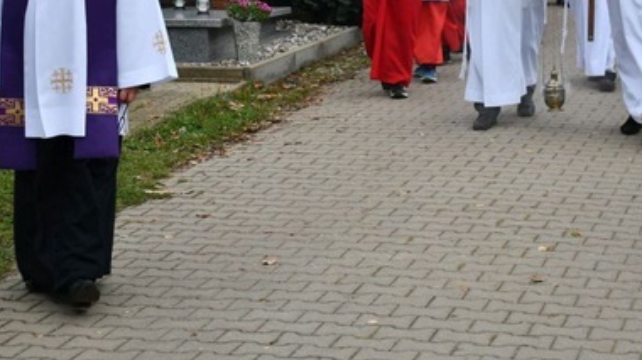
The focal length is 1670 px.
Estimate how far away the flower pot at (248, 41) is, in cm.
1412.5
